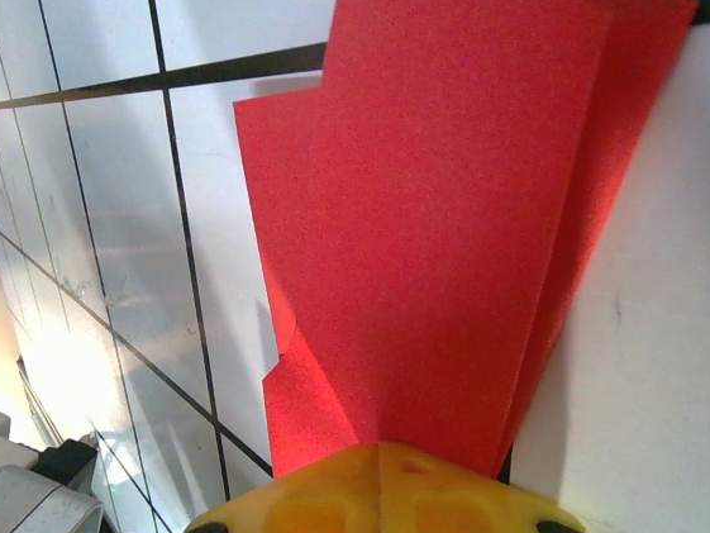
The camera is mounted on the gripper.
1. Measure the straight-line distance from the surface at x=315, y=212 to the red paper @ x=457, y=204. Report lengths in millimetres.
roughly 30 millimetres
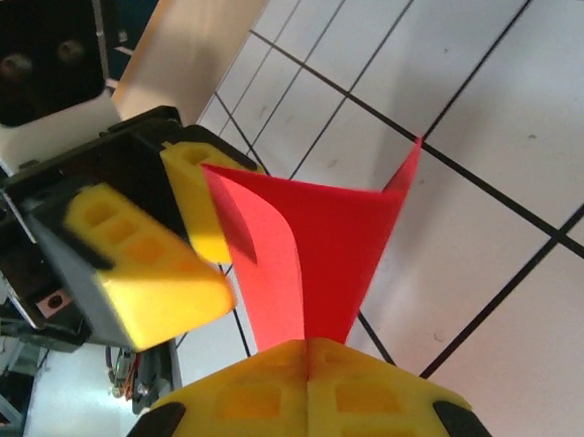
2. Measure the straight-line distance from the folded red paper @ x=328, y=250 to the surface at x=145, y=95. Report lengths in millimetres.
roughly 611 millimetres
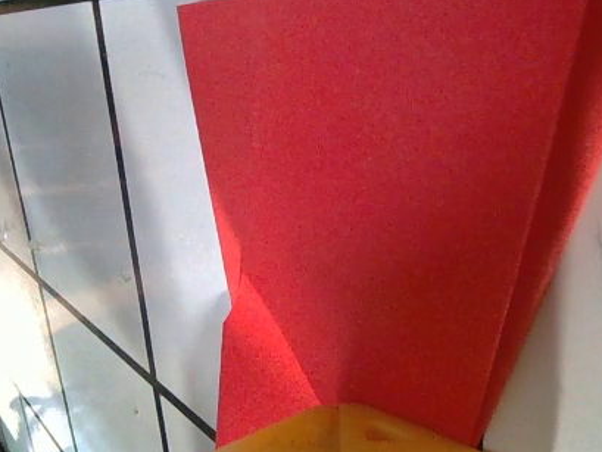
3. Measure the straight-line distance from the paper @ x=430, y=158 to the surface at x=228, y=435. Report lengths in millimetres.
roughly 75 millimetres
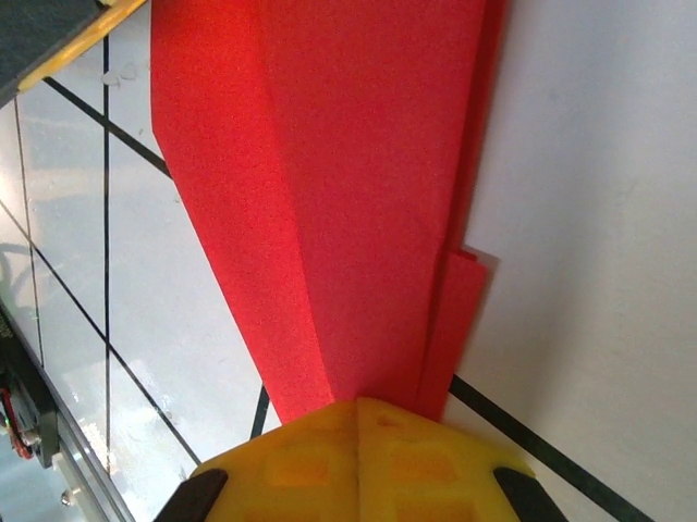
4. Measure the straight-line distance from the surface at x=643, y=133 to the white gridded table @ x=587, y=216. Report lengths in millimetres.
roughly 12 millimetres
